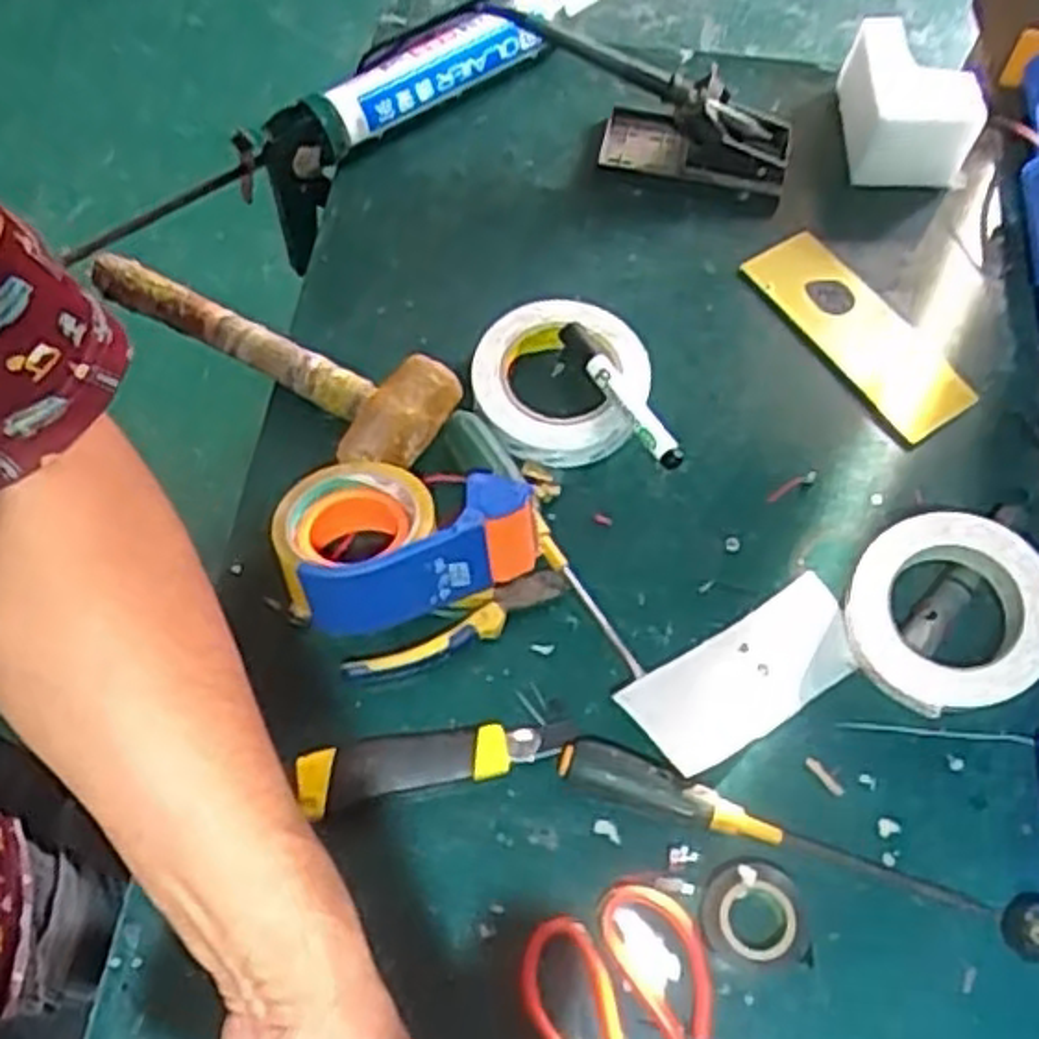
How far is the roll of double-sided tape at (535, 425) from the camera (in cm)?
74.9
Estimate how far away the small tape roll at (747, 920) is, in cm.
59.9
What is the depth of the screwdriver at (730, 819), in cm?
61.2
